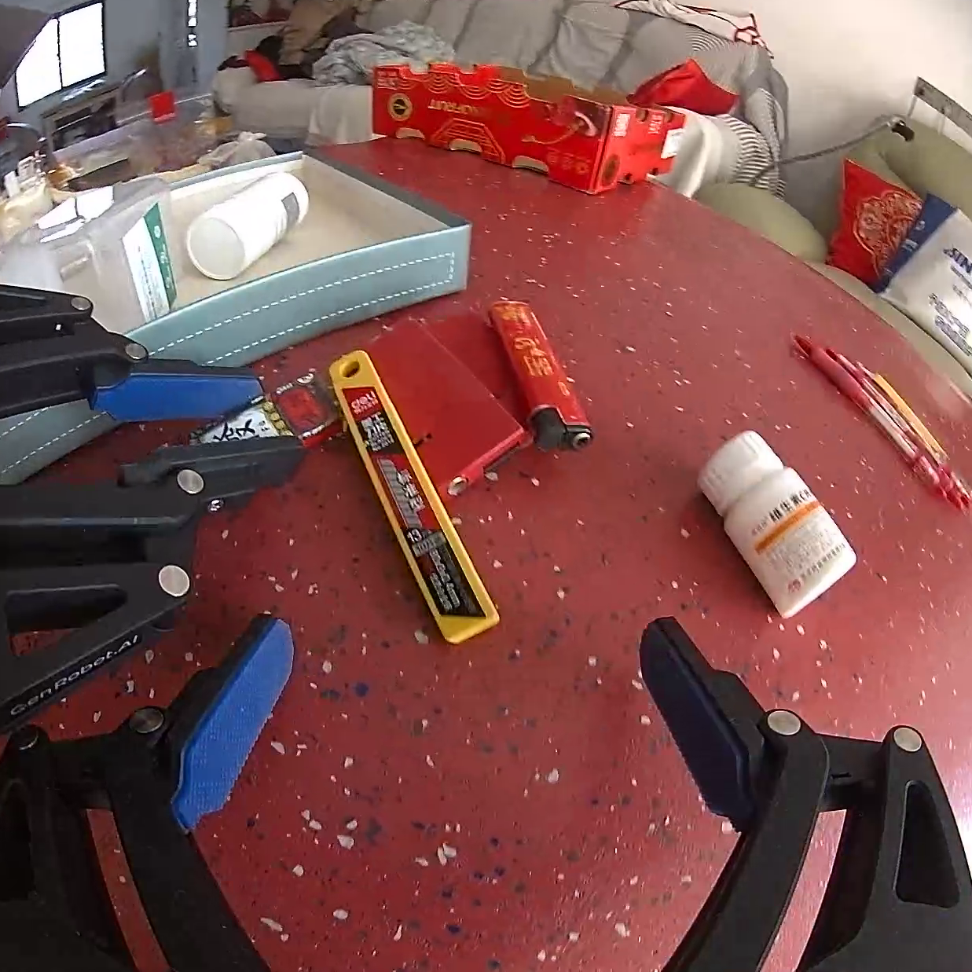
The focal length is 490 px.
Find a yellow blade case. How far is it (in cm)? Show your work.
Position in the image: (416, 500)
Edge pixels: (384, 509), (433, 484)
Size in the image = √((433 - 384)² + (509 - 484)²) = 55 px
Actual size ≈ 1.5 cm
Distance from the camera = focal length × actual size / size in the image = 490 × 1.5 / 55 = 13.4 cm
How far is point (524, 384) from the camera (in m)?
0.16
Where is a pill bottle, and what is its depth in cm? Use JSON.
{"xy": [776, 522], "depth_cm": 12.6}
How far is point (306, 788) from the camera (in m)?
0.10
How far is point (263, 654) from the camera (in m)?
0.09
